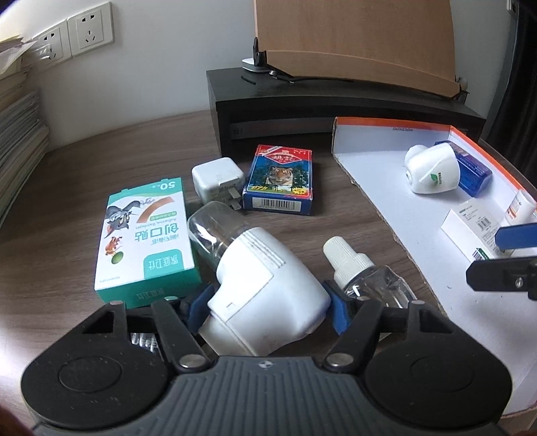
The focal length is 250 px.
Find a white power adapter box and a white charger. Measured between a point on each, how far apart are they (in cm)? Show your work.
White power adapter box: at (469, 224), depth ~ 17.4 cm
White charger: at (218, 179), depth ~ 20.7 cm
Gap across the image ~ 22.9 cm
Depth gap = 20.7 - 17.4 = 3.3 cm
Distance = sqrt(gap across the image**2 + depth gap**2) = sqrt(22.9**2 + 3.3**2) = 23.1 cm
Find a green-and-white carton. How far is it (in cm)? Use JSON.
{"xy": [144, 258], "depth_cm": 14.5}
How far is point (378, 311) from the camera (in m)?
0.088
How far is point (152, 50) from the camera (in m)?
0.308
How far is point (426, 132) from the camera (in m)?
0.296
